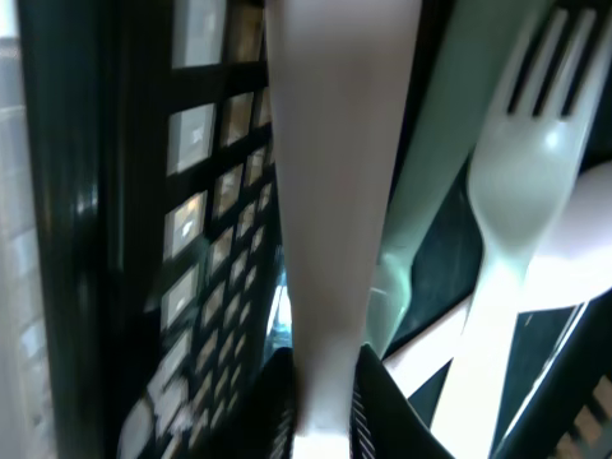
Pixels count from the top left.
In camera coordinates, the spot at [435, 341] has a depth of 132mm.
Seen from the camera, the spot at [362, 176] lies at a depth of 70mm.
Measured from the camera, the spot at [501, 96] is 97mm away.
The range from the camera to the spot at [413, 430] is 61mm.
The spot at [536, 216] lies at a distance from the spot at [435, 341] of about 50mm.
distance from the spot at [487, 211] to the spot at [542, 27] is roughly 45mm
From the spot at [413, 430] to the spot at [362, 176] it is 41mm.
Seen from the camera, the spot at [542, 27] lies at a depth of 90mm.
